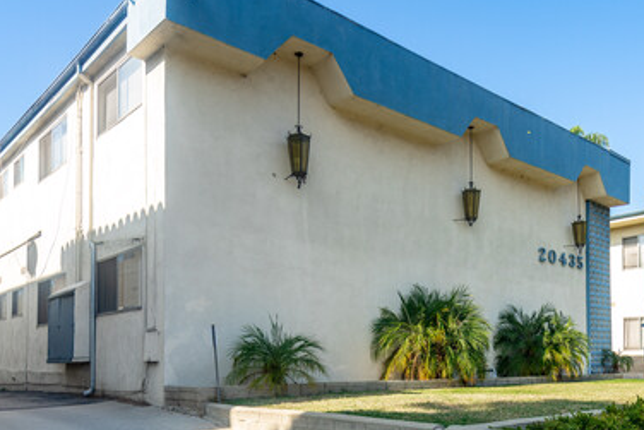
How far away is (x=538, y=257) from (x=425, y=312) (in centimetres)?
536

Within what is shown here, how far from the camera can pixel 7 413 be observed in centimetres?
986

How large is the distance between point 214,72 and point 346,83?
2.23 m

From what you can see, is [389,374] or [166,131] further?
[389,374]

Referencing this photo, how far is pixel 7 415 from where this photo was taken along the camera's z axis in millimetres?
9647

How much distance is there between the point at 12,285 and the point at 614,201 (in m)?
15.4

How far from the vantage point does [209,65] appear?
11.0 metres

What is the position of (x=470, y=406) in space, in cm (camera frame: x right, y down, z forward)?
(174, 225, 829)

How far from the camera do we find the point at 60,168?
49.4 ft

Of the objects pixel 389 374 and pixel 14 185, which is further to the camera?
pixel 14 185

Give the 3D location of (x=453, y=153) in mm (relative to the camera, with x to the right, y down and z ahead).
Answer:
(2763, -1299, 14969)

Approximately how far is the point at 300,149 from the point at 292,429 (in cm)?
521

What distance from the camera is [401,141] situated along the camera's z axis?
13869 millimetres

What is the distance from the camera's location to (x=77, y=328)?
13.0m

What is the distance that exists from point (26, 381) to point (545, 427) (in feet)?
44.0

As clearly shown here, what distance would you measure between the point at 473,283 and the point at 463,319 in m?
2.23

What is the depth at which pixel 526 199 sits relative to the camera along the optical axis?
55.4ft

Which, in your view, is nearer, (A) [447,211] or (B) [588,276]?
(A) [447,211]

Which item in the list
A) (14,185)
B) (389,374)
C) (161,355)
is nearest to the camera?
(161,355)

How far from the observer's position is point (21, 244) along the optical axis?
1706 cm

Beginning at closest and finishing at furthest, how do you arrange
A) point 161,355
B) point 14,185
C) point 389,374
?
1. point 161,355
2. point 389,374
3. point 14,185

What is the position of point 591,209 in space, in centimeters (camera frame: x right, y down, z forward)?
(739, -15, 1909)

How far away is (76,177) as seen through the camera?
13.8 m
